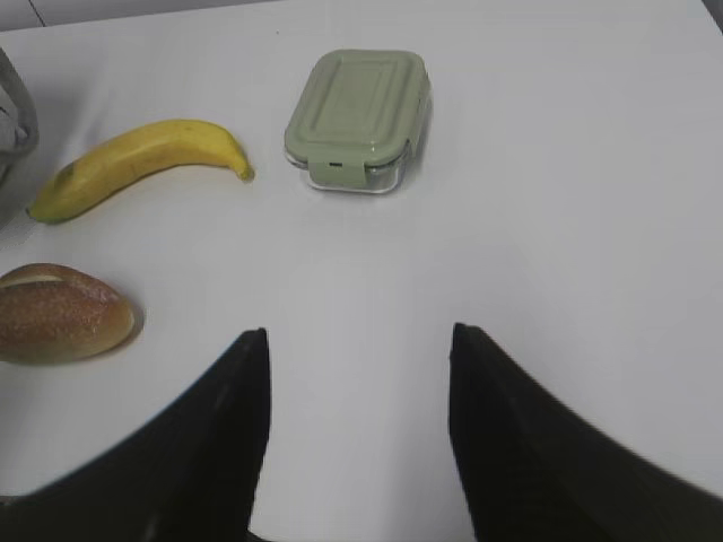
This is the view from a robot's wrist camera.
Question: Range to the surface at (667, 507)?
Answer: about 6.1 centimetres

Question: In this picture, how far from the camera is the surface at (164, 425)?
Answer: about 8.1 centimetres

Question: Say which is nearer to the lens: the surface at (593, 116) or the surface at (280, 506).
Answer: the surface at (280, 506)

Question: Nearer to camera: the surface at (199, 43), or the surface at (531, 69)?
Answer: the surface at (531, 69)

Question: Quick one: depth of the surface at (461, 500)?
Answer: about 32.4 centimetres

